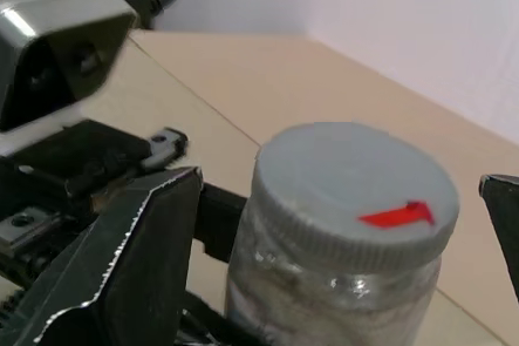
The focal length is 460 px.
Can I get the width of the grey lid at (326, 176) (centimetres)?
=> 4.5 cm
